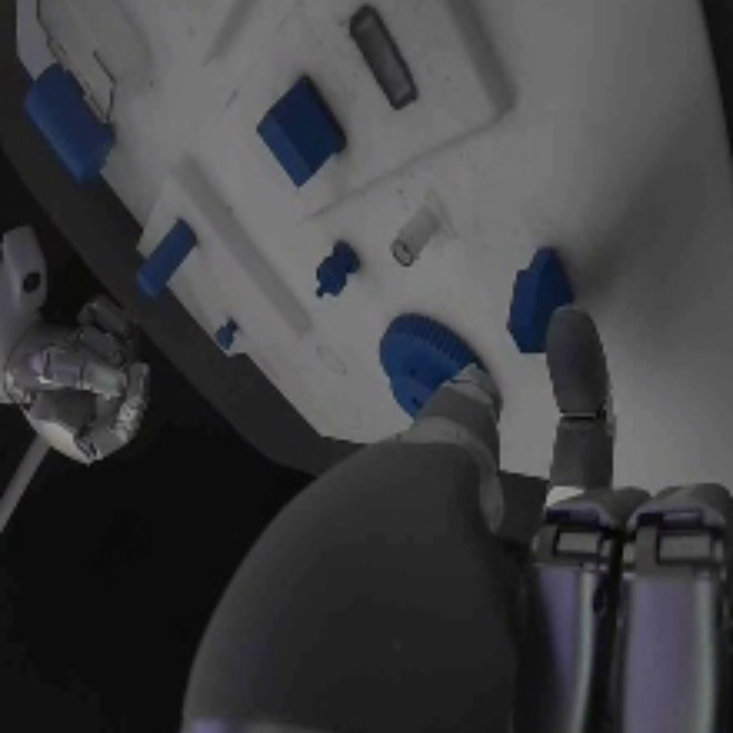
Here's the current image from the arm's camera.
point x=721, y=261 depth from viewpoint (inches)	3.5
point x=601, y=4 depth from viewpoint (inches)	3.1
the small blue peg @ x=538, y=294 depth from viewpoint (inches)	4.7
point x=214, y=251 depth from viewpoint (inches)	10.1
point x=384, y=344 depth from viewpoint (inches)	8.1
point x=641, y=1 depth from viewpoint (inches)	2.8
